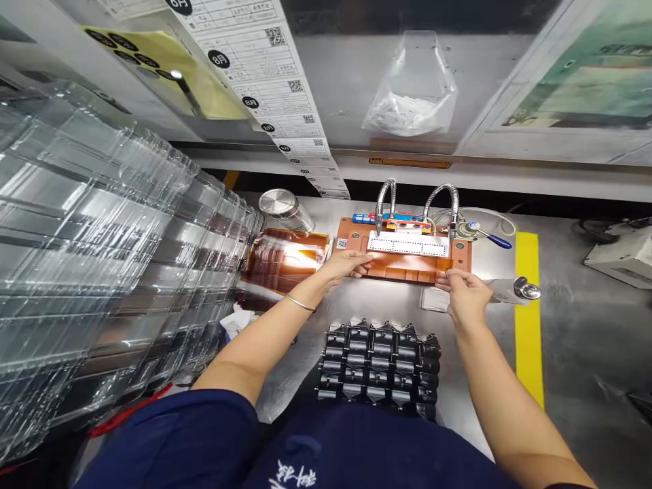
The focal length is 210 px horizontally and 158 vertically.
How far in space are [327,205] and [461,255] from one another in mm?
390

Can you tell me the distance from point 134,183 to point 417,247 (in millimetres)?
470

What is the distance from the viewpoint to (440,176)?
43.5cm

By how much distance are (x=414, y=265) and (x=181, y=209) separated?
415 mm

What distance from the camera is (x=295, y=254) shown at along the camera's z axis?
591 mm

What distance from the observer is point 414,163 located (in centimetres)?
36.7

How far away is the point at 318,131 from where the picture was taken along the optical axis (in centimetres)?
31.6

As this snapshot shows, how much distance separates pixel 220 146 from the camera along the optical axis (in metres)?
0.447

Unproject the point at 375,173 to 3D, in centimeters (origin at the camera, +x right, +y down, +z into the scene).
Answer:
(10.9, -20.4, 44.8)

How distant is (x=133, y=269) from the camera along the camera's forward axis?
298 millimetres

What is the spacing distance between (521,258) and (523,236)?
75mm

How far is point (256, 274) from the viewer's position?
0.567m

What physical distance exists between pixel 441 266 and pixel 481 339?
0.181 m

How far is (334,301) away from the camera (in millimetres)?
674

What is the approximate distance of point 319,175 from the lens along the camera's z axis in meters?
0.489

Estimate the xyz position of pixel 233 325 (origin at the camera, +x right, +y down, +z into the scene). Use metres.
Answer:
(-0.203, 0.239, 0.503)

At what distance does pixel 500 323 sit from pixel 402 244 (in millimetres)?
342

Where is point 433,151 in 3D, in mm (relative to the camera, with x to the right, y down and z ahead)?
(168, -193, 316)
